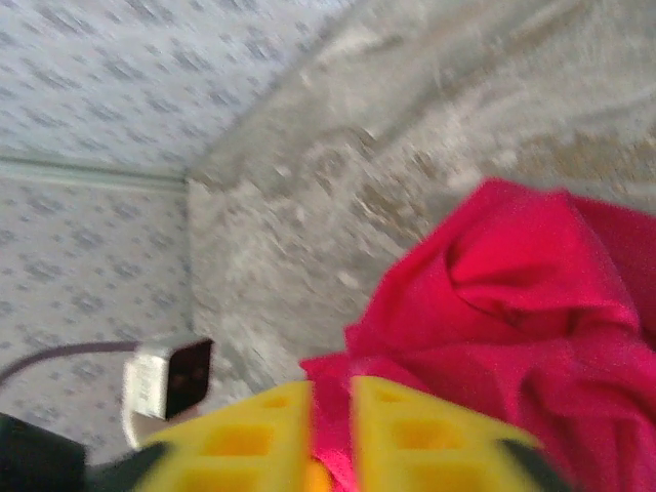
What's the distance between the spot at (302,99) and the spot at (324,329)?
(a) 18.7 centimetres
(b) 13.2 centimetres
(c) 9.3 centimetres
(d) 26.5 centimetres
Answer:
d
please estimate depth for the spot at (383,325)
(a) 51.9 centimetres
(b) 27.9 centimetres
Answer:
b
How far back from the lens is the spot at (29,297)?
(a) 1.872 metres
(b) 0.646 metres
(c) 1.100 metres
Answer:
b
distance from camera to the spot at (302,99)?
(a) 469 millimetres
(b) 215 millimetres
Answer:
a
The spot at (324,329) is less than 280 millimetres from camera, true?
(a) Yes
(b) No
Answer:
b
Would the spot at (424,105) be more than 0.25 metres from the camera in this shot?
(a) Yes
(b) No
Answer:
a
